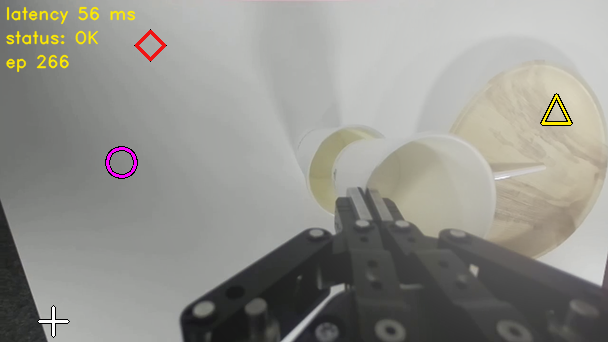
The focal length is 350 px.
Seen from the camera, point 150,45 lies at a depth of 12 inches.
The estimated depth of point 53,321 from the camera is 13 inches.
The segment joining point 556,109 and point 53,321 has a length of 23 inches.
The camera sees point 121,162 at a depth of 12 inches.
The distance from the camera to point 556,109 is 17 inches.
